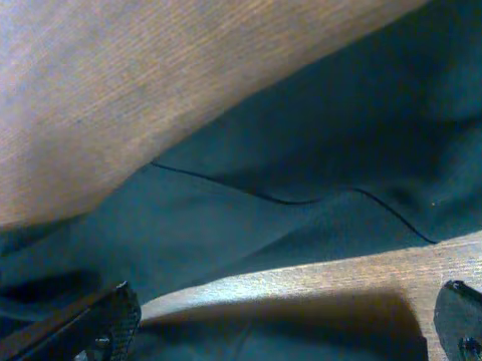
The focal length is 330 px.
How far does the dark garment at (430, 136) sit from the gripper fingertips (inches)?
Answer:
Around 3.5 inches to the dark garment.
